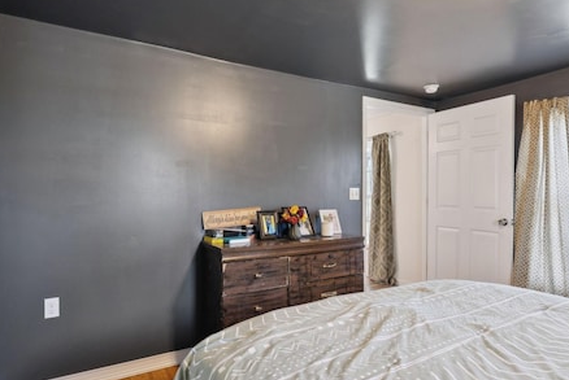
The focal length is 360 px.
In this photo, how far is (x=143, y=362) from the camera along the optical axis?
2.50 meters

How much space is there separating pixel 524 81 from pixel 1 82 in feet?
12.6

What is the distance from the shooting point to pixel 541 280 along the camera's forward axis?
9.06 ft

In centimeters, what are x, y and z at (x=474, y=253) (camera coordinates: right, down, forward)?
(176, 59, 323)

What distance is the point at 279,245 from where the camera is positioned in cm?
253

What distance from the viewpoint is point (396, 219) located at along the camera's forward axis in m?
4.37

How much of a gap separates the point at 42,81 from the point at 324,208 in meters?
2.20

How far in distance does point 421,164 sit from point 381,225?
1056 mm

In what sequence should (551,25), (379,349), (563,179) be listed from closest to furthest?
(379,349), (551,25), (563,179)

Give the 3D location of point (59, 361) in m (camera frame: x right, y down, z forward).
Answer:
(-1.36, 1.05, 2.28)

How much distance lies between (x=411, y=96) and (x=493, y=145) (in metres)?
1.01

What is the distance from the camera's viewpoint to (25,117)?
87.8 inches

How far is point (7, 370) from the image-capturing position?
216 cm

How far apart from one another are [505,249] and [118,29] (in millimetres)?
3350

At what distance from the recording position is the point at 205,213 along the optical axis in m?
2.73

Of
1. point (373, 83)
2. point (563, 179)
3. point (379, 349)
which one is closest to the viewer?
point (379, 349)

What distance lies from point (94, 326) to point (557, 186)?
352cm

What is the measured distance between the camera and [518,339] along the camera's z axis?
114cm

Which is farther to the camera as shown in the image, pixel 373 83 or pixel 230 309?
pixel 373 83

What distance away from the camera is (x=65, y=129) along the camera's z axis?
2334 millimetres

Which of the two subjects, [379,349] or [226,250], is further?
[226,250]

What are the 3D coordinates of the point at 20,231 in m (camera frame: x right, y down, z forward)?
(-1.52, 0.25, 2.20)
